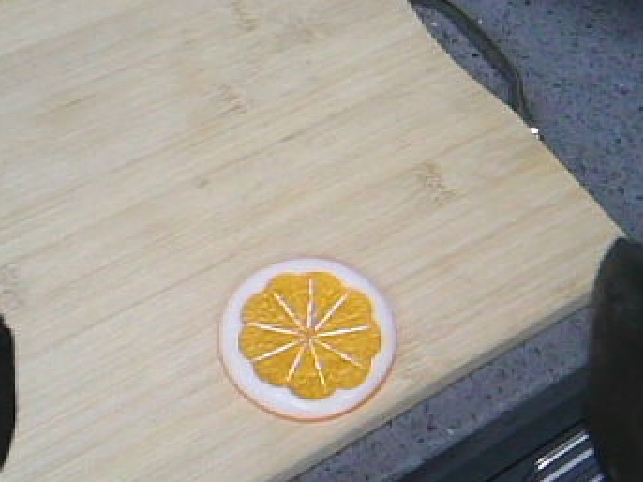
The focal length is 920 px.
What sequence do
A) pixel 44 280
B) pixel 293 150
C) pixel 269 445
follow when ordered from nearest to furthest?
pixel 269 445
pixel 44 280
pixel 293 150

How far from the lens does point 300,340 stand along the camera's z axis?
1.012 ft

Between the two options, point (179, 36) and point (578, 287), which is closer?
point (578, 287)

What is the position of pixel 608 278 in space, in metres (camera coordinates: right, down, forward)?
(0.033, 0.004, 0.107)

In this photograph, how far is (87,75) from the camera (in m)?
0.369

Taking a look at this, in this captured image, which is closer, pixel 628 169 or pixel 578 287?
pixel 578 287

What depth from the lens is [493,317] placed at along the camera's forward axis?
1.040 feet

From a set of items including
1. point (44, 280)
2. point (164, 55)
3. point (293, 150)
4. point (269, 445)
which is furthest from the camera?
point (164, 55)

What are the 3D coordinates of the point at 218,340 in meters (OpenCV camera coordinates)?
(-0.034, 0.033, 0.310)

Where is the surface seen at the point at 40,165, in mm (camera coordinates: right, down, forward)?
(-106, -28, 346)

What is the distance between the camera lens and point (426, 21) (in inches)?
16.03

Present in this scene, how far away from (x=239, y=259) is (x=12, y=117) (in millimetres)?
111

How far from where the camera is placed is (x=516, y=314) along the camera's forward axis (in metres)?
0.318

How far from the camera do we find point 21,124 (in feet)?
1.166

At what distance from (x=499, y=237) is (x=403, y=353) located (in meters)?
0.058

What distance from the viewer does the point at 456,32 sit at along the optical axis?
40.4cm

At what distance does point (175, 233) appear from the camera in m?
0.332

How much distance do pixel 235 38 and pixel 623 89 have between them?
0.167 metres

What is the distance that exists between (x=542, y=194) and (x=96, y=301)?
0.543 feet

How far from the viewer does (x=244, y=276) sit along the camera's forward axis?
0.323 meters

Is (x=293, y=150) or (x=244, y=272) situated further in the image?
(x=293, y=150)

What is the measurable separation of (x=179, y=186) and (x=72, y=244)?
4.3 cm

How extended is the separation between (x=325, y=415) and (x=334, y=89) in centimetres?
13.6
